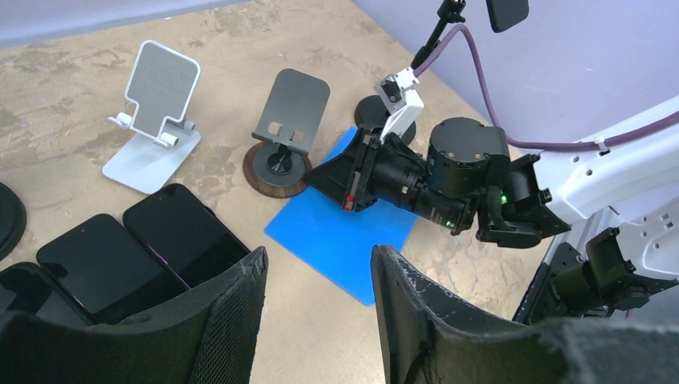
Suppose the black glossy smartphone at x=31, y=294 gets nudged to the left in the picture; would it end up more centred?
no
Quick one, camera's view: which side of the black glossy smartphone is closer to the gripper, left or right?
right
